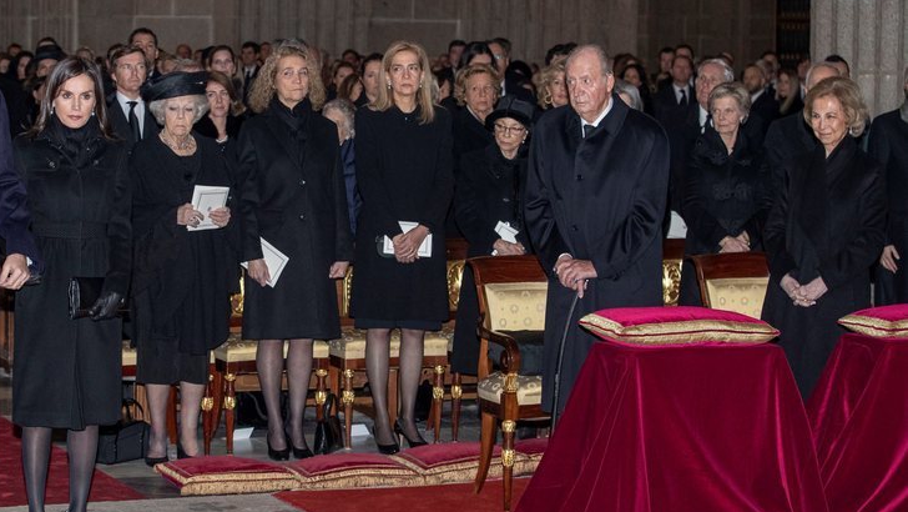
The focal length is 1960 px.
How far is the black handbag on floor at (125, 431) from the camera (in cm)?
857.0
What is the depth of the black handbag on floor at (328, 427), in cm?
897.7
